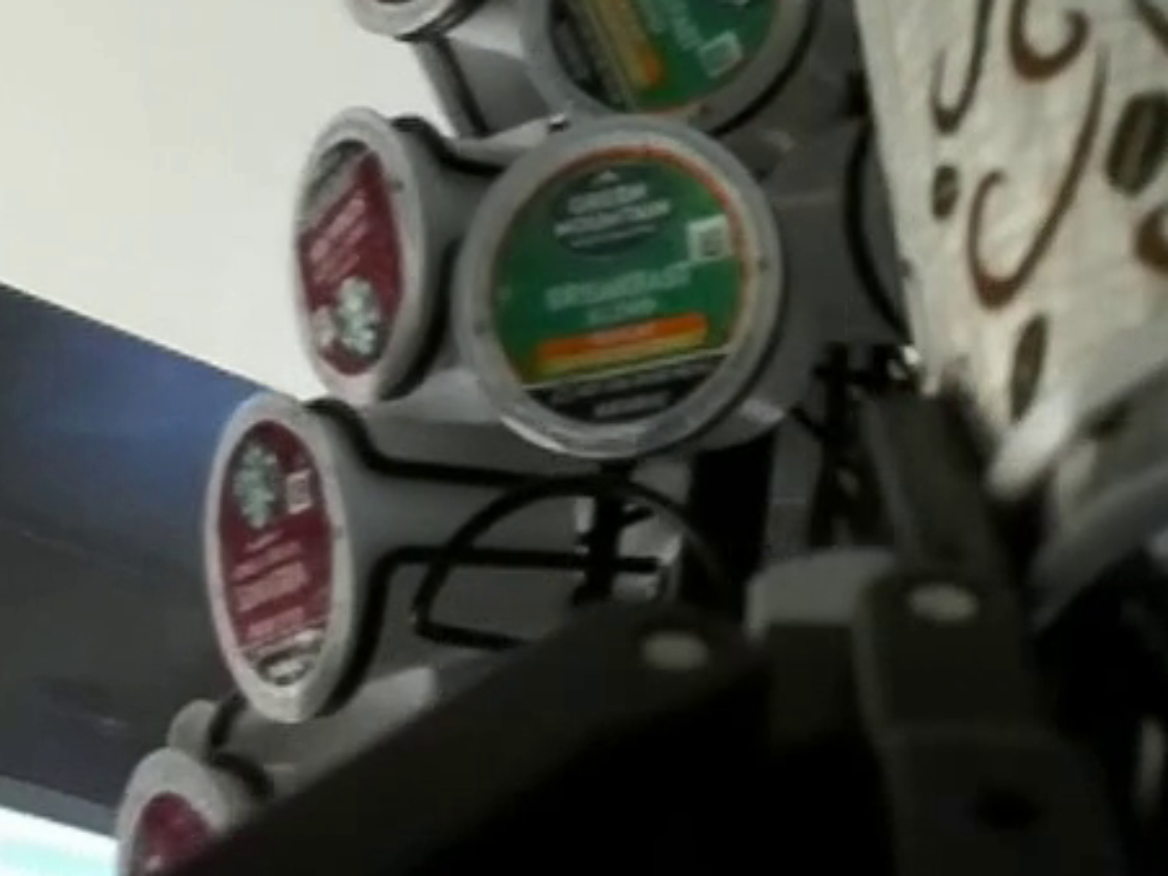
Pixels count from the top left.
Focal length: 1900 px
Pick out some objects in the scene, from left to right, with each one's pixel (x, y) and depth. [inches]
1. coffee pod: [344, 549]; 10.8 in
2. coffee pod: [383, 205]; 12.3 in
3. coffee pod: [624, 288]; 10.8 in

